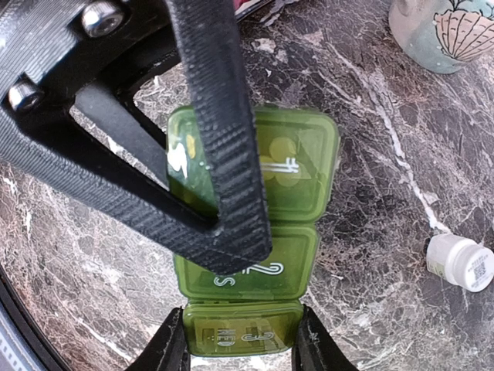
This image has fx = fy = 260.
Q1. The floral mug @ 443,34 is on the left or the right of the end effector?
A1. Right

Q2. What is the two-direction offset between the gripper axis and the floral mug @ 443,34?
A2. 12.0 centimeters right; 12.2 centimeters up

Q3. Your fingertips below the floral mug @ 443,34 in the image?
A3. Yes

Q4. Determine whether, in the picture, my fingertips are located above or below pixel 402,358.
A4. Above

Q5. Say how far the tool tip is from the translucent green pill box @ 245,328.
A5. 2.1 centimeters

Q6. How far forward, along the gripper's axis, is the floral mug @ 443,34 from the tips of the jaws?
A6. 7.3 centimeters

